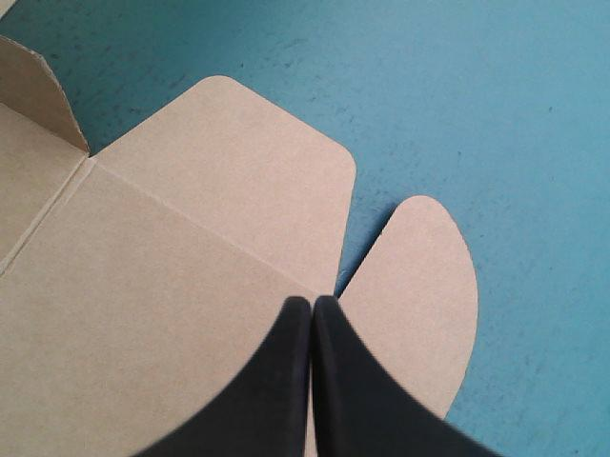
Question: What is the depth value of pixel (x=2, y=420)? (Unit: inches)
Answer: roughly 10.5 in

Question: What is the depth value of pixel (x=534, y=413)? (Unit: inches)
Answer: roughly 12.8 in

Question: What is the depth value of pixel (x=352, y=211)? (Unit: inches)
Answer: roughly 12.9 in

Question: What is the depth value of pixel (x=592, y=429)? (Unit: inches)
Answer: roughly 13.0 in

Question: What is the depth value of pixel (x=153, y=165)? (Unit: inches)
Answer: roughly 12.1 in

